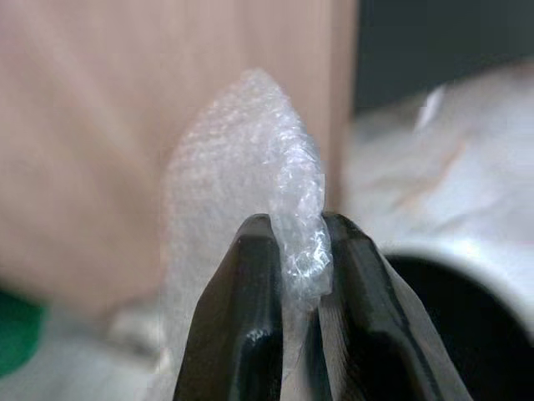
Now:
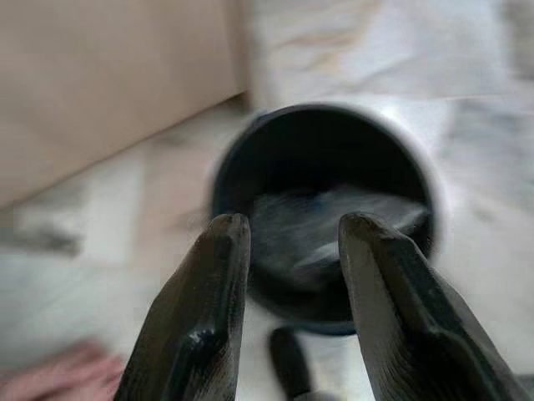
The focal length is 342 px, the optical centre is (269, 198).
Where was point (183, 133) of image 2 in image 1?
hidden
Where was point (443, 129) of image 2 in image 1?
out of view
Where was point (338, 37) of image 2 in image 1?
[415, 185]
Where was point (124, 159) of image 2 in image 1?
hidden
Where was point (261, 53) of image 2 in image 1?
[343, 195]
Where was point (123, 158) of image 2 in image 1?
hidden
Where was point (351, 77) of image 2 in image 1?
[430, 221]
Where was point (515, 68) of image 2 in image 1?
out of view
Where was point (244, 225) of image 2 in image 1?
on the gripper
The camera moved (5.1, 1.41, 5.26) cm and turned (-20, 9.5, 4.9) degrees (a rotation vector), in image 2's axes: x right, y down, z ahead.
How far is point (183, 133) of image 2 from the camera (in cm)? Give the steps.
In image 1: hidden, so can't triangulate
Estimated depth ≈ 76.7 cm
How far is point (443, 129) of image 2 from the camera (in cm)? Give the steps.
In image 1: out of view, so can't triangulate
Estimated depth ≈ 76.3 cm
